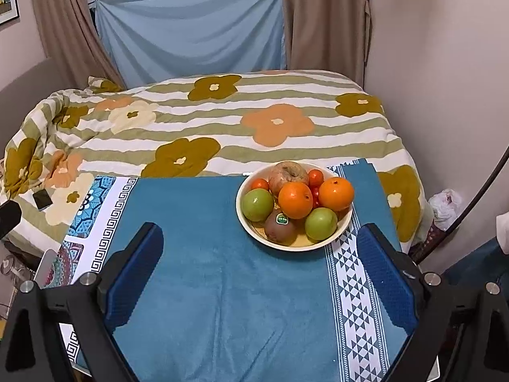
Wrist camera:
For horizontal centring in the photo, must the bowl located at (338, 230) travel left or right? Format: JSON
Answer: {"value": "left"}
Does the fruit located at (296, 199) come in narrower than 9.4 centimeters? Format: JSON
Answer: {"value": true}
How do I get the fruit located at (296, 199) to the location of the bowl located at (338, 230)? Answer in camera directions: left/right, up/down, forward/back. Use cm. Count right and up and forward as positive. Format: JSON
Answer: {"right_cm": 7.2, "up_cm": -5.3, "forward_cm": 1.0}
